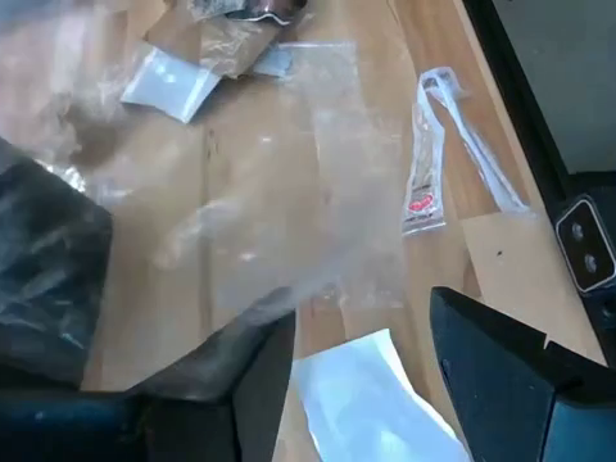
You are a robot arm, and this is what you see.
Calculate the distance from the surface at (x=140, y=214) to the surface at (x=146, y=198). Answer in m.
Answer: ~0.015 m
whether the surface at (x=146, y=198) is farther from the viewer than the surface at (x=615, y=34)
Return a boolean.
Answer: false
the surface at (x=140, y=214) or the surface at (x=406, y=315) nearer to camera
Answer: the surface at (x=406, y=315)
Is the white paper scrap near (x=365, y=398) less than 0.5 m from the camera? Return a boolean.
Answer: true
